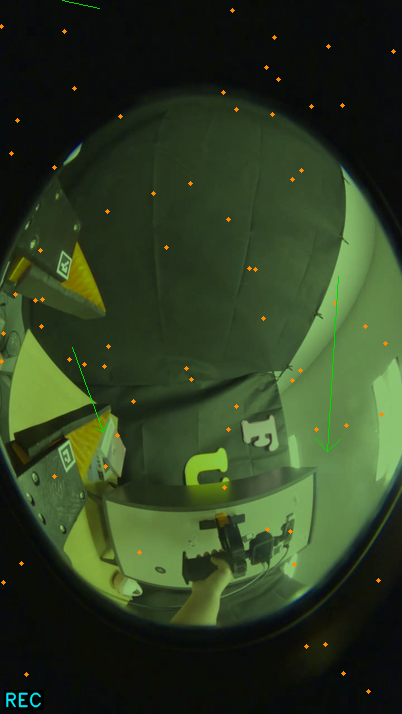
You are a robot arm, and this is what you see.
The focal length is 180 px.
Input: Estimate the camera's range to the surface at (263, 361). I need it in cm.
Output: 122.2
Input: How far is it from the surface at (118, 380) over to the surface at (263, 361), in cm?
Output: 115.0
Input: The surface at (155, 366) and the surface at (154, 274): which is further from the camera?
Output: surface at (155, 366)
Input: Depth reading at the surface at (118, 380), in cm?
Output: 104.8
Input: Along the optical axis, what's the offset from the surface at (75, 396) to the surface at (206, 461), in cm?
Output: 50.0
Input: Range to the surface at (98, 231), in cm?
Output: 40.0
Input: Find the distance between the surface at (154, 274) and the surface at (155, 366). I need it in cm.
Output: 58.9
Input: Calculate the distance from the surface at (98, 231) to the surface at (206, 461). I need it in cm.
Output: 130.6
